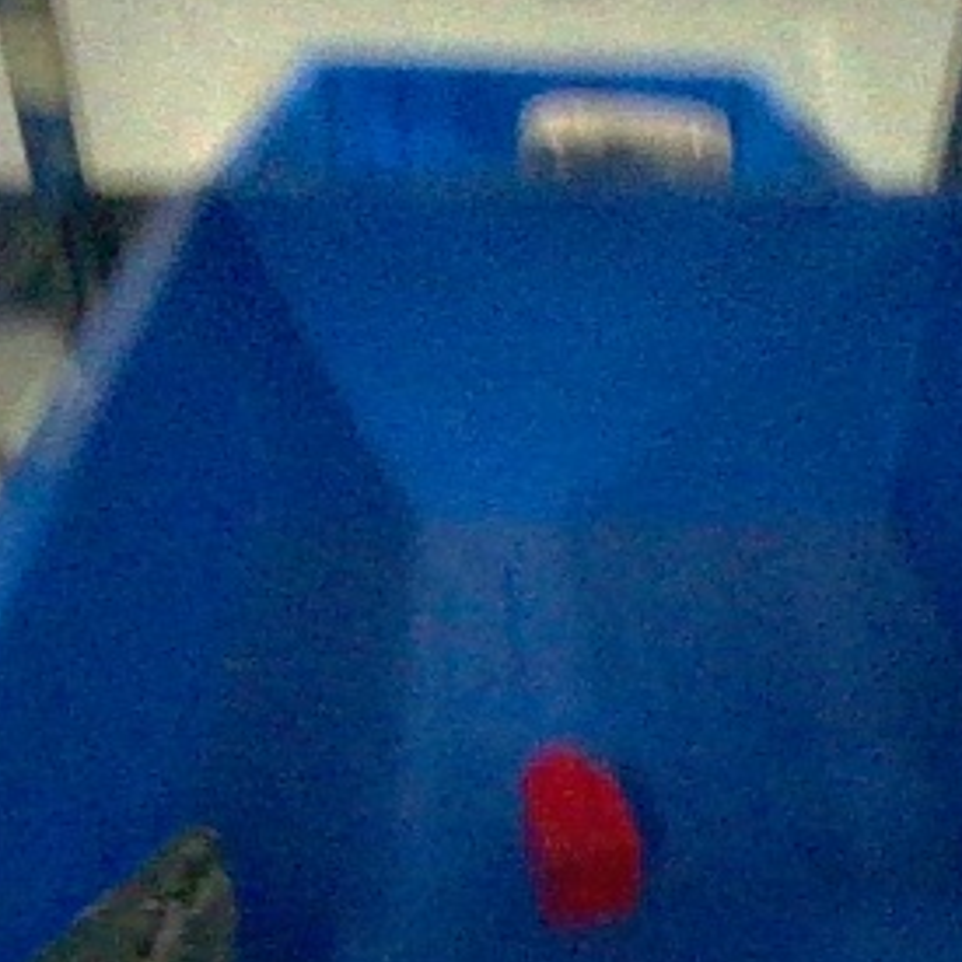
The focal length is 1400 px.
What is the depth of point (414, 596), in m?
0.622
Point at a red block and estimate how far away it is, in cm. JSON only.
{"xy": [578, 837], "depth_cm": 45.0}
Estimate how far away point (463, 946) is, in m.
0.457
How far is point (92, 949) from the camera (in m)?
0.083
